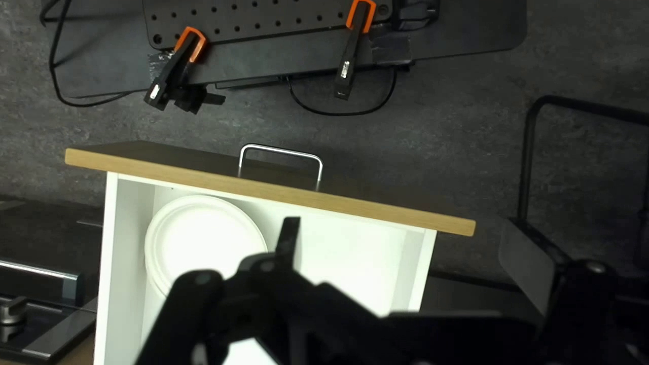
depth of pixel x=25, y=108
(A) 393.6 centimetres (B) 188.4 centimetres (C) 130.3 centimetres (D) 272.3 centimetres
C
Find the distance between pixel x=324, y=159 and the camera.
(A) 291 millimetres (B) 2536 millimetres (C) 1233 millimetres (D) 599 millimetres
C
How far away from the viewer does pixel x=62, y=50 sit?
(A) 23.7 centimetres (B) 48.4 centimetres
B
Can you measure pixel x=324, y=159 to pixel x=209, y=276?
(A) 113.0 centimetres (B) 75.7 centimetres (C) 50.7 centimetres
A
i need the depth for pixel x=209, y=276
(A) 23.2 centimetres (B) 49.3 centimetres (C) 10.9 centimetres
C
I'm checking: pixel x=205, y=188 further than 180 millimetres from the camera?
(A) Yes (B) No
A
